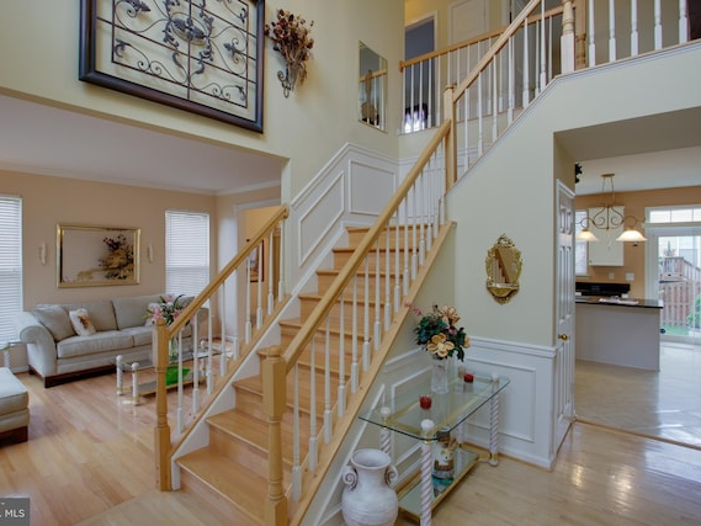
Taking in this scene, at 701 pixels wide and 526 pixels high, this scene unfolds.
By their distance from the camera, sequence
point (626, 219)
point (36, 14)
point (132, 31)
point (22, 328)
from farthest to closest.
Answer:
1. point (626, 219)
2. point (22, 328)
3. point (132, 31)
4. point (36, 14)

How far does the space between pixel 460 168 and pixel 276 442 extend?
337 centimetres

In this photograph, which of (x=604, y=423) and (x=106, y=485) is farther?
(x=604, y=423)

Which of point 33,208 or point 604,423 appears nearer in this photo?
point 604,423

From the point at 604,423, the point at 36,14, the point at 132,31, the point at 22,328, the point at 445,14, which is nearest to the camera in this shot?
the point at 36,14

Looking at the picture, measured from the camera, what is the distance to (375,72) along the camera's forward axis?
4307mm

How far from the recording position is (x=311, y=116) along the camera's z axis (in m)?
3.46

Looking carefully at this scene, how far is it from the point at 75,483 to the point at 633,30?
4.66 meters

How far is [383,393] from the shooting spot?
2347 mm

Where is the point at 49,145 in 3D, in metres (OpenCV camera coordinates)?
(-2.95, -1.15, 3.69)

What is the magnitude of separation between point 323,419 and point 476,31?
216 inches

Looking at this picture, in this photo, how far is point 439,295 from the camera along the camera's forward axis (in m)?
2.95

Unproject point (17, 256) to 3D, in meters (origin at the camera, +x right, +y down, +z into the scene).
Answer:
(-4.09, -0.08, 4.61)

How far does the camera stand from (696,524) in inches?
87.2

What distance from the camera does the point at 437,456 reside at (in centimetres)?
254

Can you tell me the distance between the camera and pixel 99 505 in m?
2.27

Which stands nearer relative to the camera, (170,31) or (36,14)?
(36,14)

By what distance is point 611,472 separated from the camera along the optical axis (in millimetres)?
2720

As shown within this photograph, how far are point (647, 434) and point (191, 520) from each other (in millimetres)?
3576

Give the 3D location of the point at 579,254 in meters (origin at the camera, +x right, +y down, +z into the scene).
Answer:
(4.50, -0.17, 7.75)

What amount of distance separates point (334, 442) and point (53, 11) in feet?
8.85

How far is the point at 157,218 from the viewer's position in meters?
5.90

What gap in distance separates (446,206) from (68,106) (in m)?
2.62
